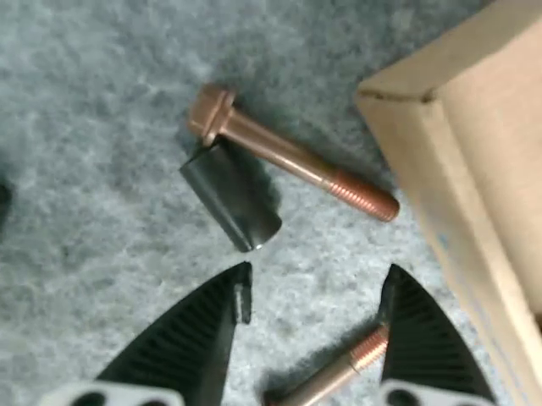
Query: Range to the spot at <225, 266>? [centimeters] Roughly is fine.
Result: About 14 centimeters from the camera.
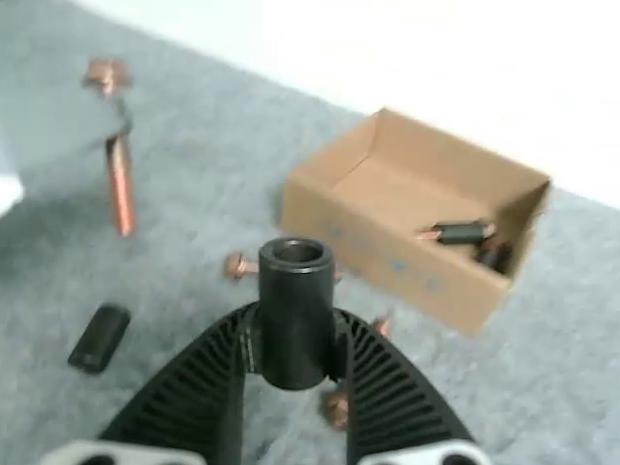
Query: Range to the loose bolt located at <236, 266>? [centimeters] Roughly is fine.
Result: About 28 centimeters from the camera.
